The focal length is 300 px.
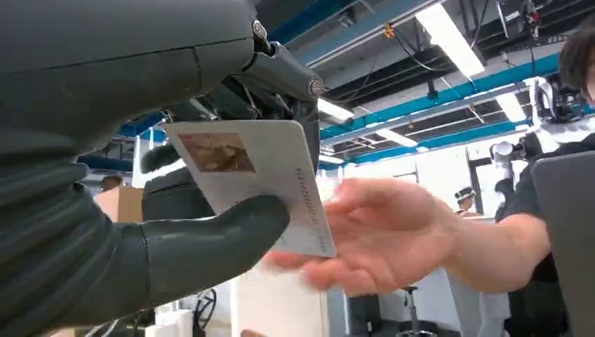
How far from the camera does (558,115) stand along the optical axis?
161.2 cm

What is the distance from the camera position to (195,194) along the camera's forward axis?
0.60 metres

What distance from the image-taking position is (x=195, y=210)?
1.979 ft

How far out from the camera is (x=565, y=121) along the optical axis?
1.60 m

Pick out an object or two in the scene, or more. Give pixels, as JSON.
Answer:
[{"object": "card", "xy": [259, 183]}]

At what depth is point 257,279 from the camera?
478mm

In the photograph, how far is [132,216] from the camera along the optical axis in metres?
0.83
